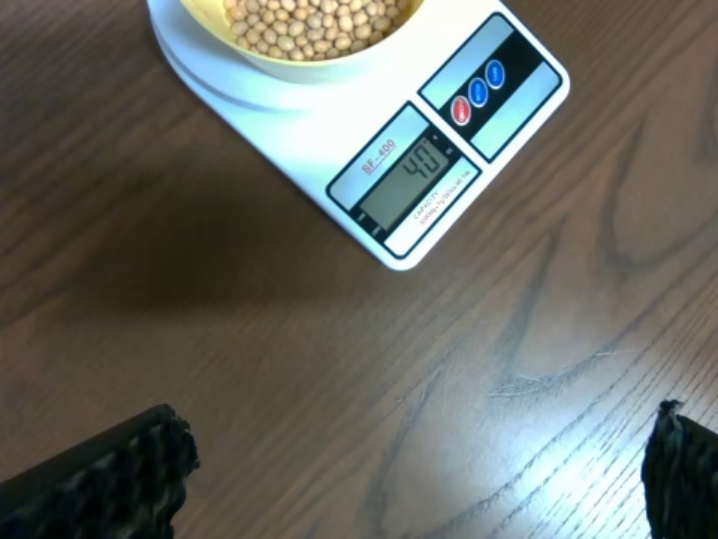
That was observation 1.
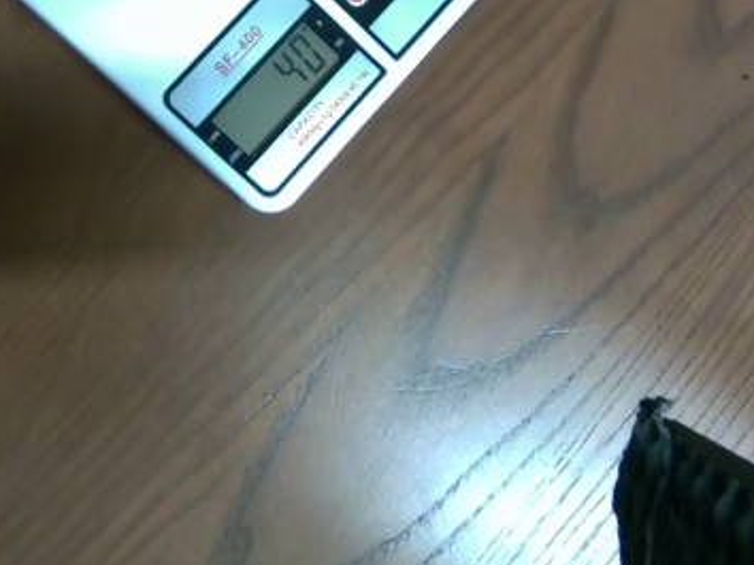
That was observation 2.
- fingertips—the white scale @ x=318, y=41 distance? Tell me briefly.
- Roughly 195 mm.
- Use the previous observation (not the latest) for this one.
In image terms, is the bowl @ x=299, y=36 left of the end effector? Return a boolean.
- True
